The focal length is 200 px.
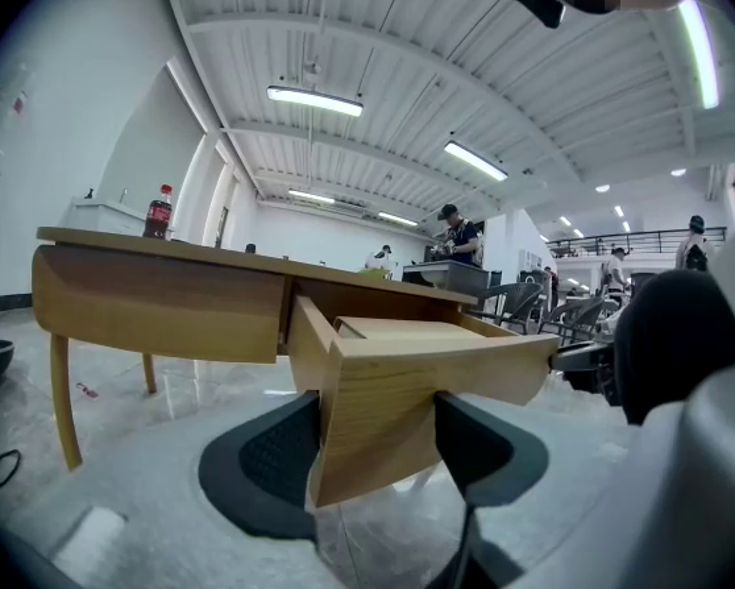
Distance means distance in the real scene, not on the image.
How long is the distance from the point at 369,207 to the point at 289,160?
8.284 feet

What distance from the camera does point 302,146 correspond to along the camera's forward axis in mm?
3308

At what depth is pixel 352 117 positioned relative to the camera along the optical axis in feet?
8.014

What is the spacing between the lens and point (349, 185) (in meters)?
4.686

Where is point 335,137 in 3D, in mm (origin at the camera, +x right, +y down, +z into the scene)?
(-591, -2659, 2875)

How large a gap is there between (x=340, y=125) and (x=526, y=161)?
10.184 feet

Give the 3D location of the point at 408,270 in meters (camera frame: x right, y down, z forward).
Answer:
(0.436, -0.253, 2.058)

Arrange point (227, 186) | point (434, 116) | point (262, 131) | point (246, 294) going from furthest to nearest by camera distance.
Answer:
point (227, 186) > point (262, 131) > point (434, 116) > point (246, 294)

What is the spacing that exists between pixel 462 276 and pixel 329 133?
325.6cm

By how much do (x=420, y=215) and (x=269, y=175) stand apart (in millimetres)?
4135

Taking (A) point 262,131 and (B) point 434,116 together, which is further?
(A) point 262,131

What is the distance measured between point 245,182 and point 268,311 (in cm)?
570.5

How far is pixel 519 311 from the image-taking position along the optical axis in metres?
1.012

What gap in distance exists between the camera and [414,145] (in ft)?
9.357

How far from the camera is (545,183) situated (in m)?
2.643

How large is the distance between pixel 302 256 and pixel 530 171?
5506 mm

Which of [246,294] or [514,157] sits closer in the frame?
[246,294]

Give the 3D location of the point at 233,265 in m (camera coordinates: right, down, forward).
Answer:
(-0.144, -0.031, 0.194)

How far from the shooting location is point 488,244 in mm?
4324

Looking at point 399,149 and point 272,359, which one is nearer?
point 272,359

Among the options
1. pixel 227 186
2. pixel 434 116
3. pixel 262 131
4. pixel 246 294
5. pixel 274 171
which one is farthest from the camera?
pixel 274 171

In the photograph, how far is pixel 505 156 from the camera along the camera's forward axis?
243.0 centimetres

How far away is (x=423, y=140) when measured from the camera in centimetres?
267.4
